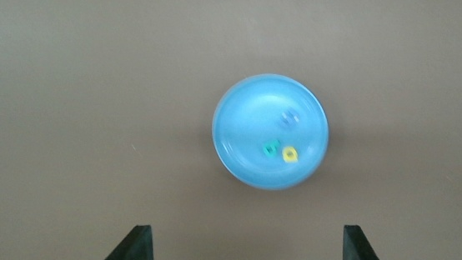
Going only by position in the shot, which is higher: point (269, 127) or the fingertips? Point (269, 127).
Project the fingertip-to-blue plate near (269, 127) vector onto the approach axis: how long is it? 40.8 cm.
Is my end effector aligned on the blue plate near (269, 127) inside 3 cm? Yes.
